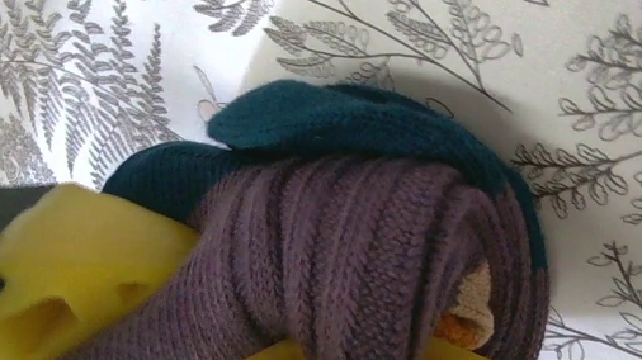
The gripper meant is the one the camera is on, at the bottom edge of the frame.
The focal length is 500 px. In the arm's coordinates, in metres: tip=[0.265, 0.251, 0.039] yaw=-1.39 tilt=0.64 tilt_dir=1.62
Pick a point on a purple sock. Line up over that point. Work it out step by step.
Purple sock: pixel (362, 232)
Going straight down, the gripper lands at: (434, 281)
Error right in the image: about 0.007 m (as if seen from straight overhead; perspective puts the point's pixel left of the landing spot)
Error up in the image: about 0.031 m
Image right, in the arm's axes = (cos(yaw), sin(yaw)) = (cos(-1.39), sin(-1.39)) = (0.180, -0.984)
Image up, in the arm's axes = (-sin(yaw), cos(yaw)) = (0.984, 0.180)
Move = error right * image right + error up * image up = 0.007 * (0.180, -0.984) + 0.031 * (0.984, 0.180) = (0.032, -0.001) m
New position = tip + move = (0.265, 0.251) + (0.032, -0.001) = (0.297, 0.250) m
Distance to move = sqrt(0.032^2 + (-0.001)^2) = 0.032 m
Lined up already (within 0.02 m)? 0.032 >= 0.02, so no
